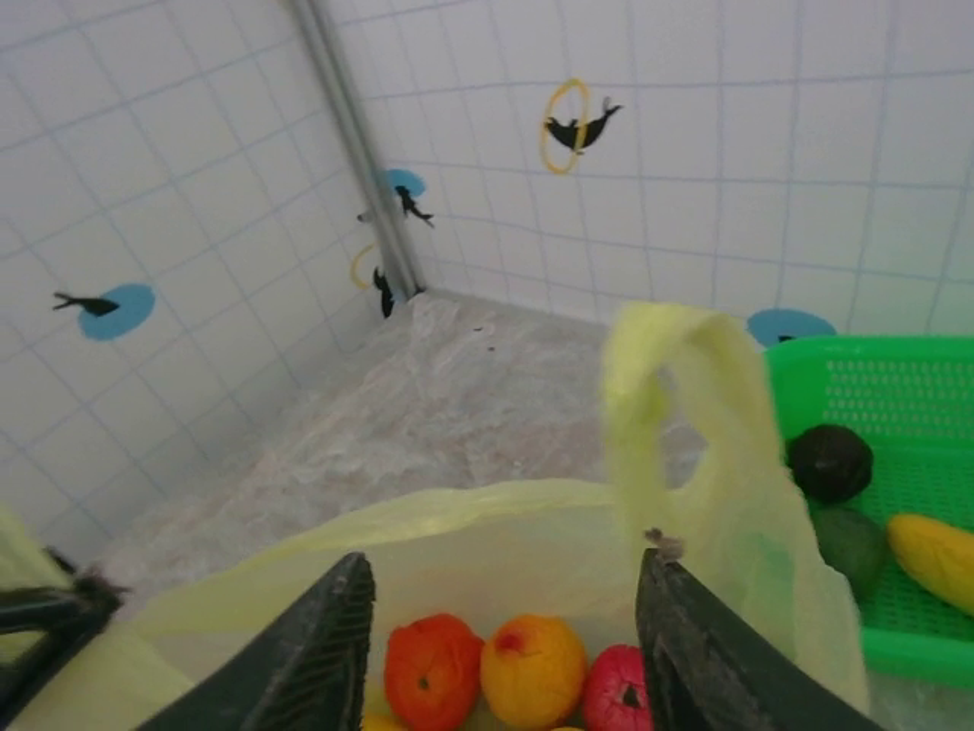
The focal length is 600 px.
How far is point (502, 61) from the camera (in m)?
0.623
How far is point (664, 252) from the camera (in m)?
0.645
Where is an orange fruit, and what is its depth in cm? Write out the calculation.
Pixel: (533, 661)
Opposite edges: (481, 672), (585, 672)
Size in pixels = 585 - 481 = 104 px
Physical size ≈ 6.7 cm
Distance = focal length × physical size / size in pixels = 600 × 6.7 / 104 = 38.7 cm
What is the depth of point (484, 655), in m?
0.397
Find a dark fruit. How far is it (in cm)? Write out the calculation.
Pixel: (830, 460)
Opposite edges: (809, 430), (853, 496)
Size in pixels = √((853 - 809)² + (496 - 430)²) = 79 px
Physical size ≈ 5.7 cm
Distance = focal length × physical size / size in pixels = 600 × 5.7 / 79 = 43.3 cm
